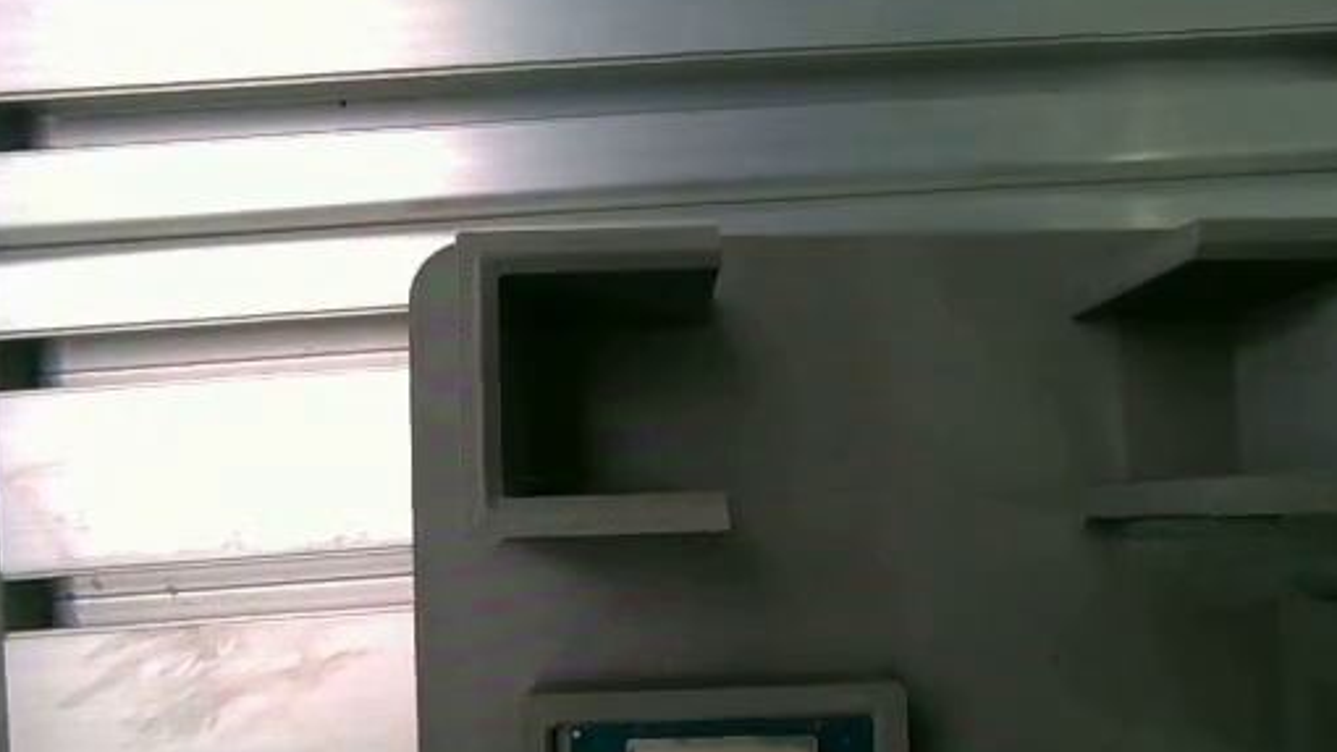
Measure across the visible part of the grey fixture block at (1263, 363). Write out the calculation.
Physical span ≈ 3.8 cm
Edge pixels: (1258, 224), (1269, 515)
Apparent span = √((1269 − 1258)² + (515 − 224)²) = 291 px
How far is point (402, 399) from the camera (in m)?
0.173
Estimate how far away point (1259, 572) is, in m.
0.170
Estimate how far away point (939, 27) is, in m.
0.178
